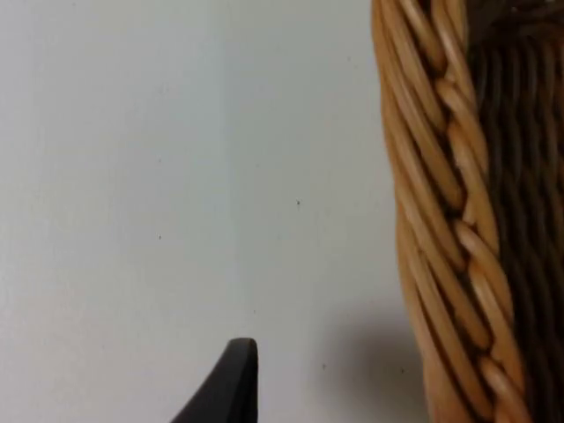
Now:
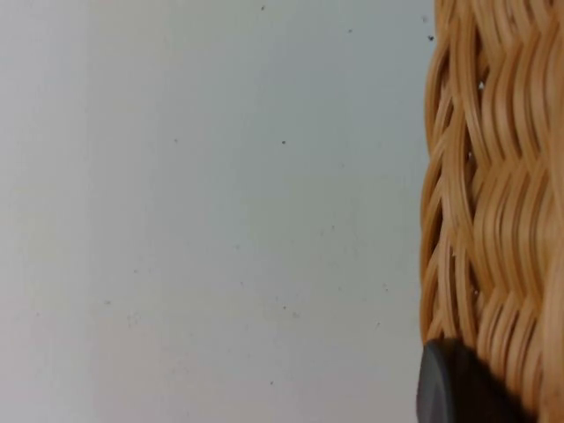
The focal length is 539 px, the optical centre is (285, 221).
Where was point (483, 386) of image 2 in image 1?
on the gripper
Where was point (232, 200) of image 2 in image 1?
[387, 304]
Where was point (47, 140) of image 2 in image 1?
[99, 215]
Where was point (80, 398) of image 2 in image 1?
out of view
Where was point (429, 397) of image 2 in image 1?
on the gripper
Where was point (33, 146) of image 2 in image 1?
[78, 226]
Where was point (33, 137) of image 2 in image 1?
[77, 211]
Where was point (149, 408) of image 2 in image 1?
out of view
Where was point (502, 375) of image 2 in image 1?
on the gripper
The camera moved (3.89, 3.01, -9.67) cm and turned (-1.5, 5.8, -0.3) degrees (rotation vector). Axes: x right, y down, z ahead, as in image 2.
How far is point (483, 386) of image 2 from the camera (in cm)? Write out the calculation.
Match in image 1: it moves with the camera, so can't triangulate
Depth ≈ 9.2 cm
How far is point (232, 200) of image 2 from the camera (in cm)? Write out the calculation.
Match in image 1: (387, 304)
Lens distortion: small
Corrected for the turn = (387, 304) rotated by (1.5, -5.8, 0.3) degrees = (331, 289)
Parallax in x = 331 − 232 = 99 px
Pixels from centre = 331 − 285 = 46 px
Depth = (focal length × move right − pixels from centre × move ahead) / parallax = (539 × 3.89 − 46 × (-9.67)) / 99 = (2096.71 − (-444.82)) / 99 = 2541.53 / 99 = 25.7 cm
